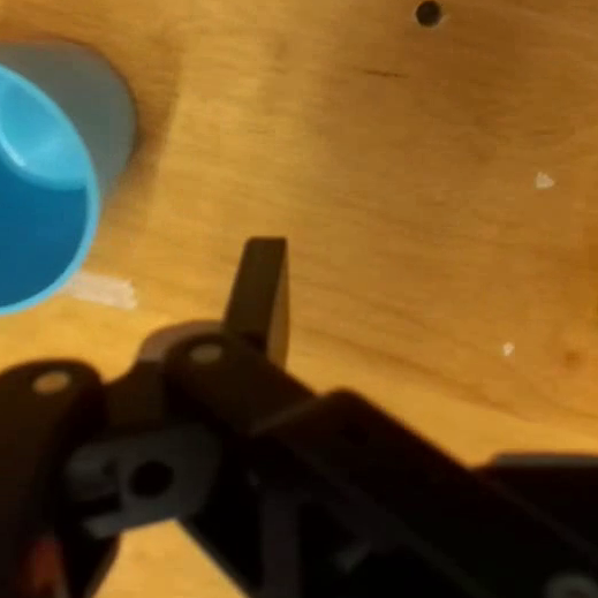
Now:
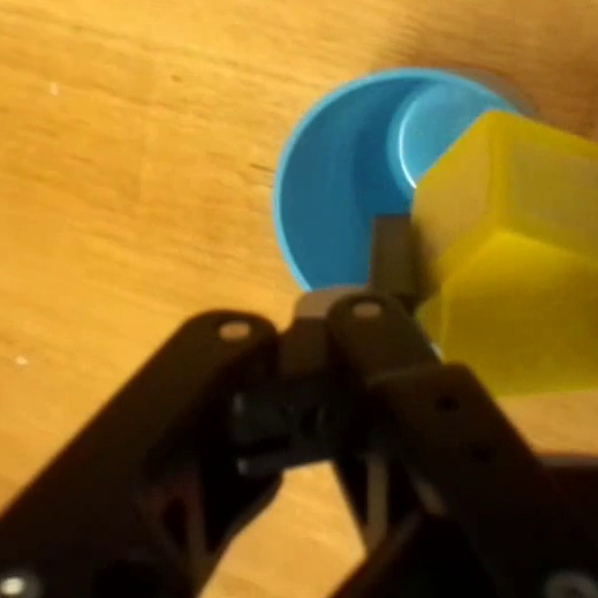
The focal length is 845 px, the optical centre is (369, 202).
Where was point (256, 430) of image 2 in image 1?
on the gripper
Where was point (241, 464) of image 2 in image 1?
on the gripper
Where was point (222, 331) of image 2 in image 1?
on the gripper
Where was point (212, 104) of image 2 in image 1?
out of view
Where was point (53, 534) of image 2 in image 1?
on the gripper
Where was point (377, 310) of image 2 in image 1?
on the gripper
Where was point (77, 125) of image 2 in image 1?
out of view
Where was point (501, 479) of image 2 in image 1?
on the gripper
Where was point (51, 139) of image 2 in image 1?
out of view
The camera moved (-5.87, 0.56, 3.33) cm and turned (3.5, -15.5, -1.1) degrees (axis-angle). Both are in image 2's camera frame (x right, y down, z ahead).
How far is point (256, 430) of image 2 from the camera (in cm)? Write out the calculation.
Same point in image 1: it moves with the camera, so can't triangulate
Depth by eye ≈ 11.3 cm
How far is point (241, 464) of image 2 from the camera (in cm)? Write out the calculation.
Same point in image 1: it moves with the camera, so can't triangulate
Depth by eye ≈ 11.5 cm
